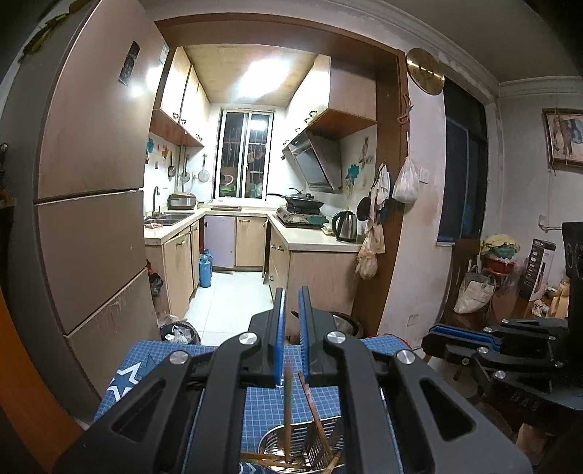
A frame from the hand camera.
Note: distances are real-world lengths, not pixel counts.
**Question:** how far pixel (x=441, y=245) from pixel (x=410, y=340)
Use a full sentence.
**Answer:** Going straight from pixel (x=441, y=245) to pixel (x=410, y=340) covers 77 cm.

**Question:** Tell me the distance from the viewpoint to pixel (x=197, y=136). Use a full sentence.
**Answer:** The picture puts pixel (x=197, y=136) at a depth of 223 cm.

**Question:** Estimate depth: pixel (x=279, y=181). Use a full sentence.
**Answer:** The camera depth at pixel (x=279, y=181) is 312 cm.

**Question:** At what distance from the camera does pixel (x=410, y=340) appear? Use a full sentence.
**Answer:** Measured from the camera, pixel (x=410, y=340) is 146 cm away.

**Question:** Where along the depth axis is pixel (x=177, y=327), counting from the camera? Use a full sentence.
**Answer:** The z-distance from the camera to pixel (x=177, y=327) is 122 cm.

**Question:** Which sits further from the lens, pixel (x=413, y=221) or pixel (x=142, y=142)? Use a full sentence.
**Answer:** Between pixel (x=142, y=142) and pixel (x=413, y=221), the one lying at greater depth is pixel (x=413, y=221).

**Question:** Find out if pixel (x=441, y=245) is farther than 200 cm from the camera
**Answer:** No.

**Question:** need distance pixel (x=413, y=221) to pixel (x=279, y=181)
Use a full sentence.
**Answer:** The actual distance between pixel (x=413, y=221) and pixel (x=279, y=181) is close to 226 cm.

